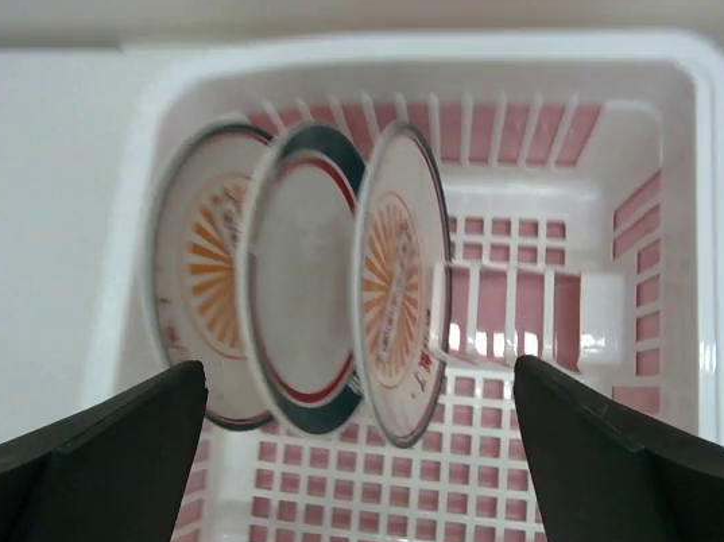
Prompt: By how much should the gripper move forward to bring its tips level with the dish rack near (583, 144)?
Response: 215 mm

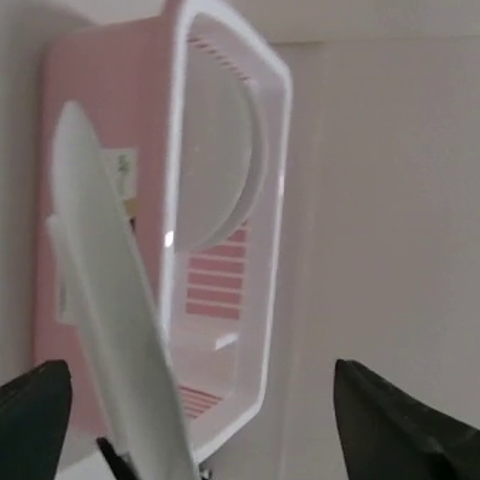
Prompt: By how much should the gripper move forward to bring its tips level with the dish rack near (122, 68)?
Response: 343 mm

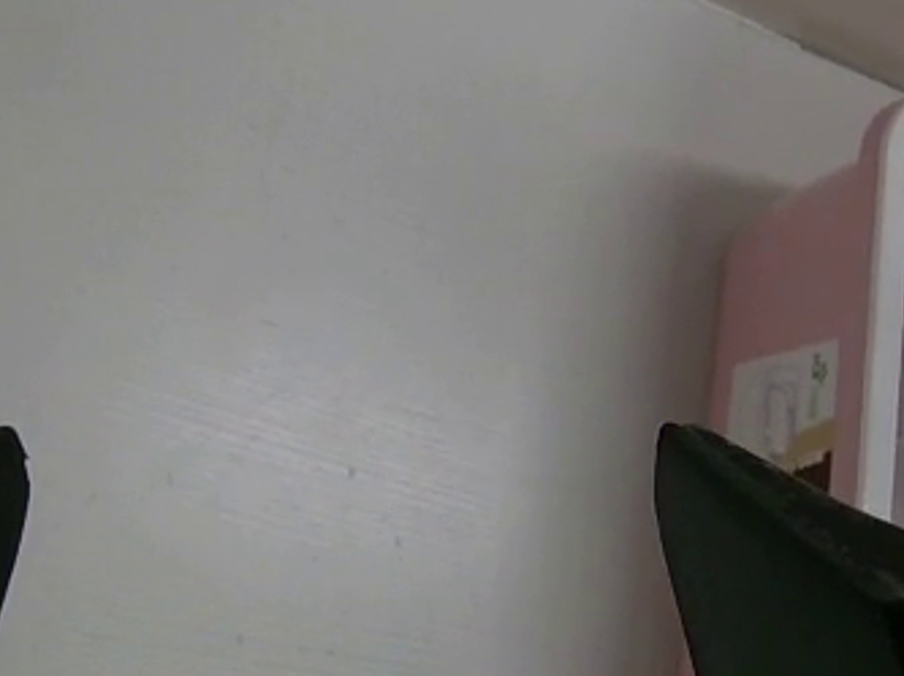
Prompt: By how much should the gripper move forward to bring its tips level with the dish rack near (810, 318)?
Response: 253 mm

